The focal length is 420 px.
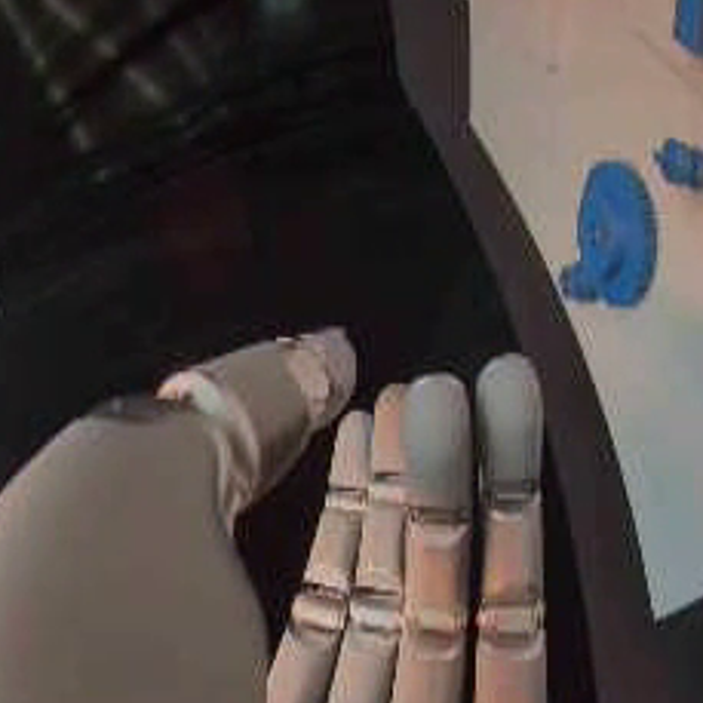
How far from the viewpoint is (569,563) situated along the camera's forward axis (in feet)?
1.065

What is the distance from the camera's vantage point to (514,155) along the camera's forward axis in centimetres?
34.7

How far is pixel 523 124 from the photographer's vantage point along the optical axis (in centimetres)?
31.6

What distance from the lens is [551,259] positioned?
0.312m

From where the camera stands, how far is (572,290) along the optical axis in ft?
0.827

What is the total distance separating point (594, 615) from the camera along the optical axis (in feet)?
0.917

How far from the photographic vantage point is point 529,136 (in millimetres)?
310
